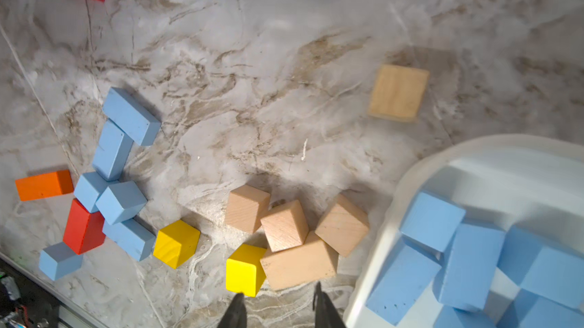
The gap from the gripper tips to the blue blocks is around 146 mm.
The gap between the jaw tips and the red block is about 279 mm.
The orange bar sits 364 mm from the gripper's fingertips.
